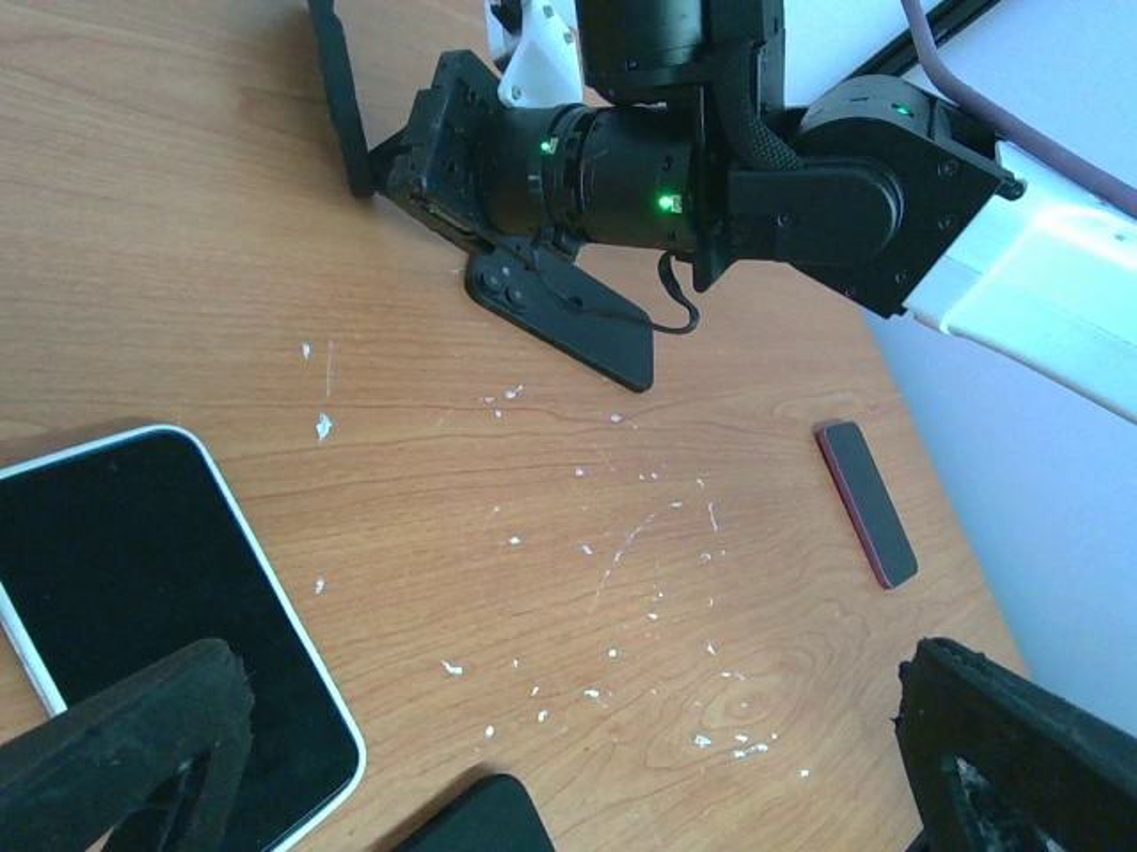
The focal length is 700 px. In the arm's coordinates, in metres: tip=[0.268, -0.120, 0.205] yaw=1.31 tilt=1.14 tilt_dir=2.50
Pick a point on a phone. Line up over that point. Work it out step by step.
Phone: at (132, 558)
Spot straight below the gripper: (190, 786)
Error right in the image ≈ -0.039 m
Error up in the image ≈ 0.065 m
Image right, in the arm's axes = (cos(yaw), sin(yaw)) = (cos(1.31), sin(1.31)) = (0.258, 0.966)
Image up, in the arm's axes = (-sin(yaw), cos(yaw)) = (-0.966, 0.258)
Move = error right * image right + error up * image up = -0.039 * (0.258, 0.966) + 0.065 * (-0.966, 0.258) = (-0.073, -0.021) m
Goal = tip + move = (0.268, -0.120) + (-0.073, -0.021) = (0.195, -0.141) m
Length of the move = sqrt((-0.073)^2 + (-0.021)^2) = 0.076 m
Lined up already (within 0.02 m)? 0.076 >= 0.02, so no
